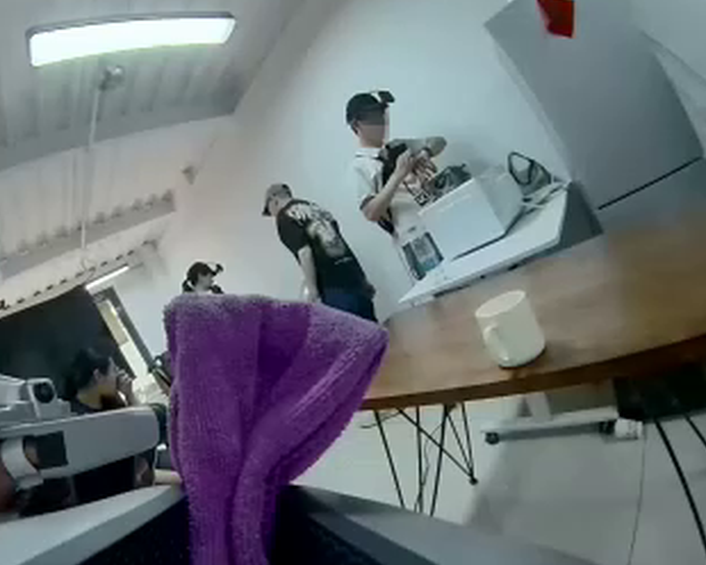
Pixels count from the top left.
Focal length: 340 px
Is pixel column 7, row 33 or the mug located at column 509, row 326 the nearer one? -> mug located at column 509, row 326
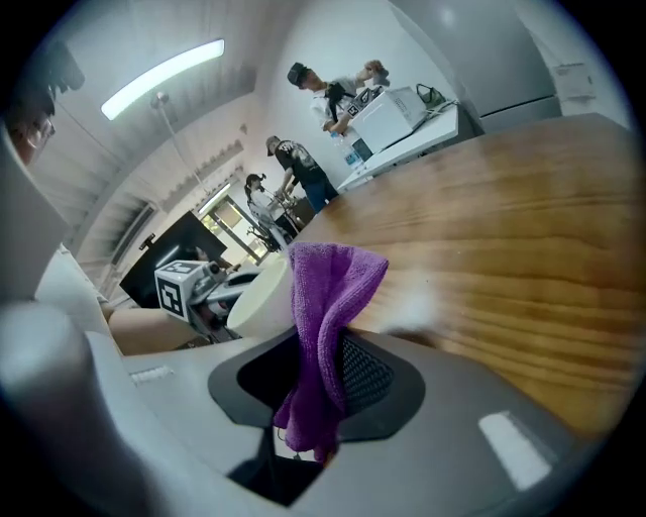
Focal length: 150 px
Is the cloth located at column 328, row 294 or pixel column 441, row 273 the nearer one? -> cloth located at column 328, row 294
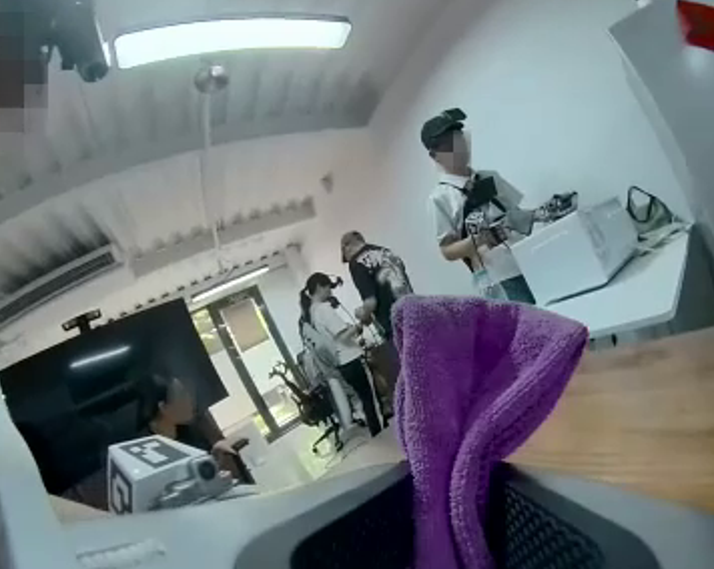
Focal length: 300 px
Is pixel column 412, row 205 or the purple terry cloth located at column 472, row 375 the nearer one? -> purple terry cloth located at column 472, row 375
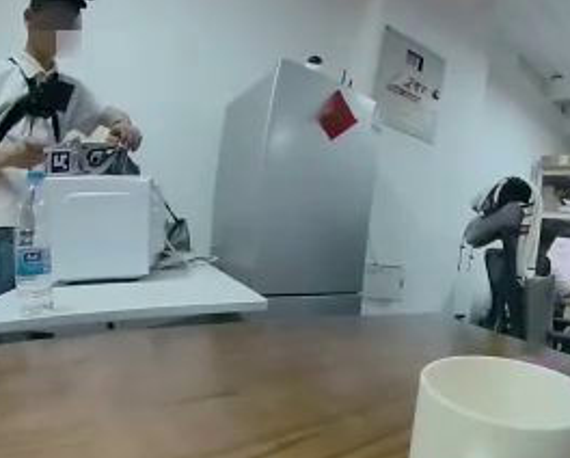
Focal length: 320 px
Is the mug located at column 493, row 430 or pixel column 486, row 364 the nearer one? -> mug located at column 493, row 430
